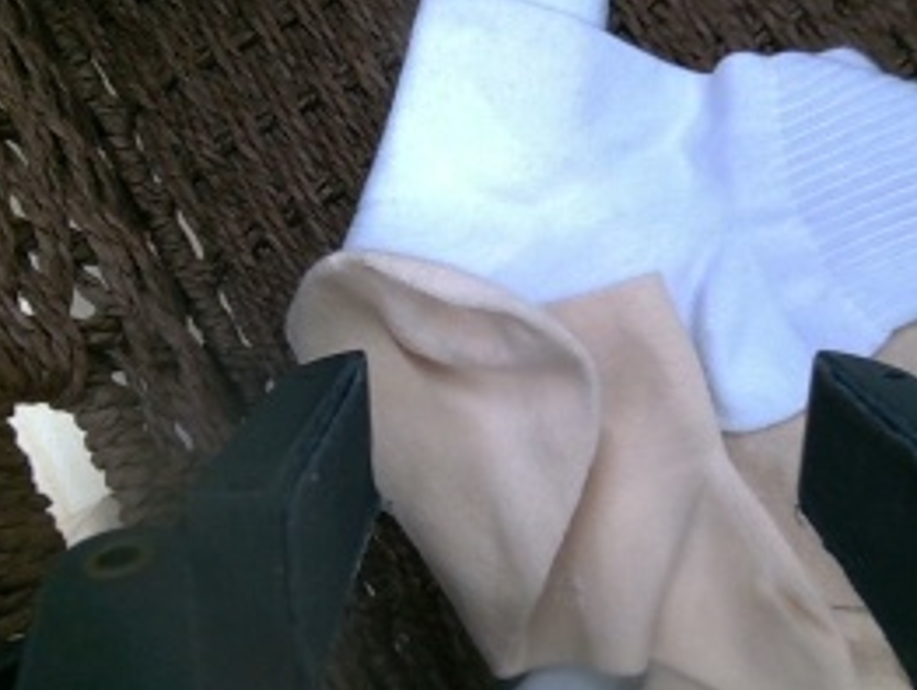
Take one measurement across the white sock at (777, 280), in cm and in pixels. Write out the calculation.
Real size ≈ 8.7 cm
Opposite edges: (721, 421), (866, 61)
Apparent size = sqrt((866 - 721)^2 + (421 - 61)^2) = 388 px
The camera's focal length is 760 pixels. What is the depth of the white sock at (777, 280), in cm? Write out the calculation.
Distance from the camera = focal length * real size / apparent size = 760 * 8.7 / 388 = 17.0 cm
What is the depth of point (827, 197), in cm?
16.8
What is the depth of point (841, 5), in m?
0.196
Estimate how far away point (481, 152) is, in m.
0.184
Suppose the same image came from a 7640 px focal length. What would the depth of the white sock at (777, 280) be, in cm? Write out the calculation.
Distance from the camera = focal length * real size / apparent size = 7640 * 8.7 / 388 = 171.3 cm
